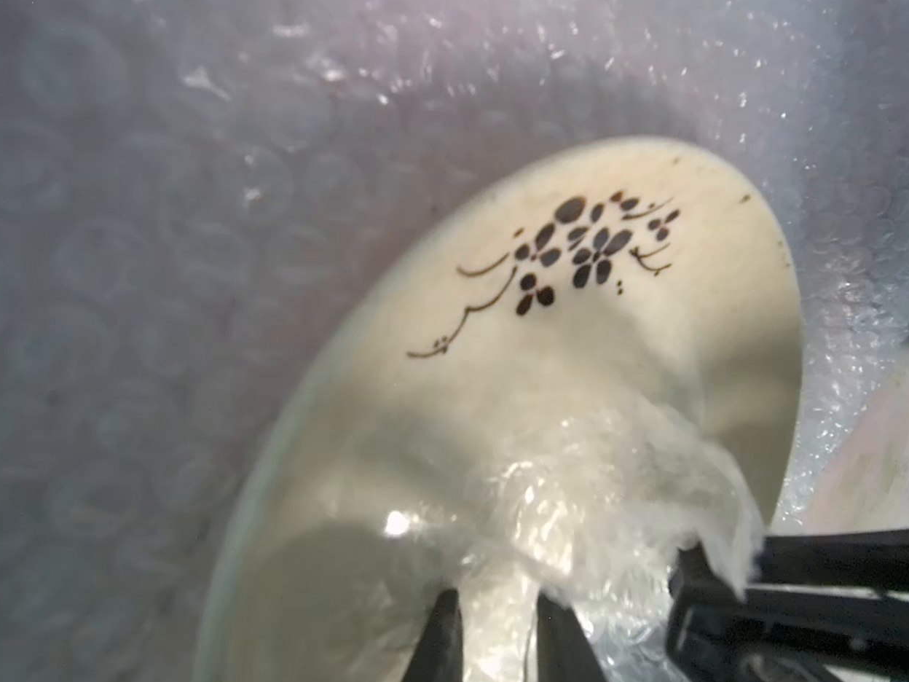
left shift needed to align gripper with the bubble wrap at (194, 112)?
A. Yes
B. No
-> A.
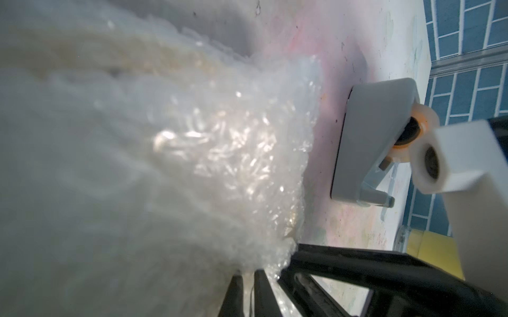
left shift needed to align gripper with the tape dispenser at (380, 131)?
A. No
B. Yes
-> A.
